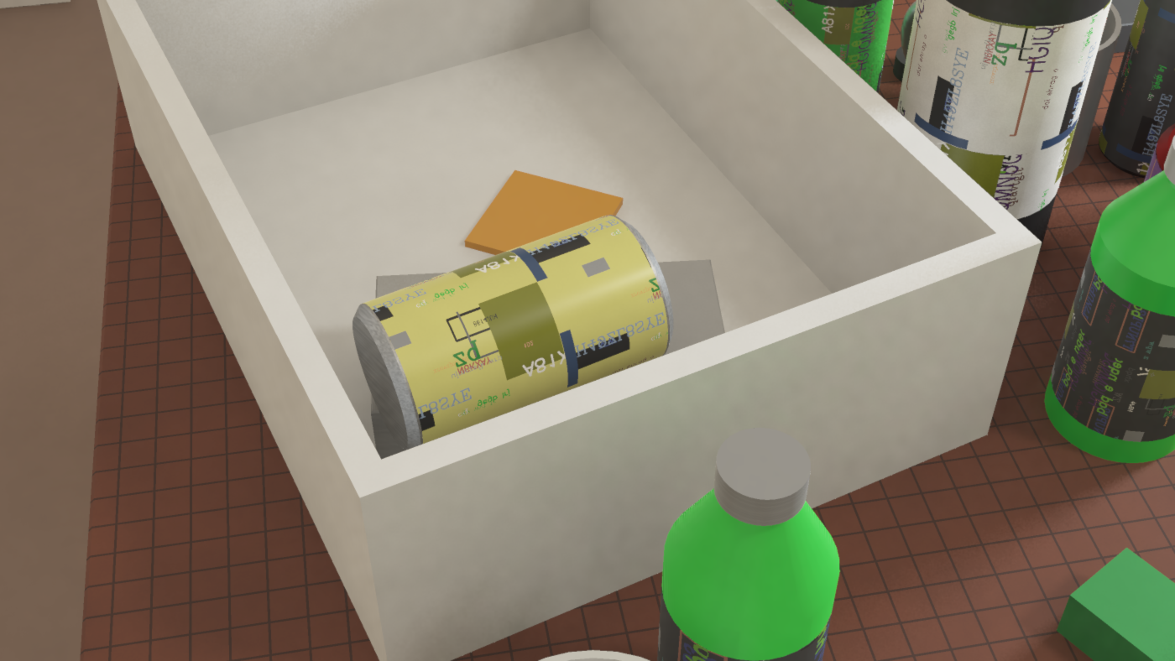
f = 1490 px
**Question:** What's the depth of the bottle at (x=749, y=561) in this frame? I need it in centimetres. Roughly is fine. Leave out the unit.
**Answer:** 48

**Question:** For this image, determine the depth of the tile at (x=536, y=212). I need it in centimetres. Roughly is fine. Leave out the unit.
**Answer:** 81

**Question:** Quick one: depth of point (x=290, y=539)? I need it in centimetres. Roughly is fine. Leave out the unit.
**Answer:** 66

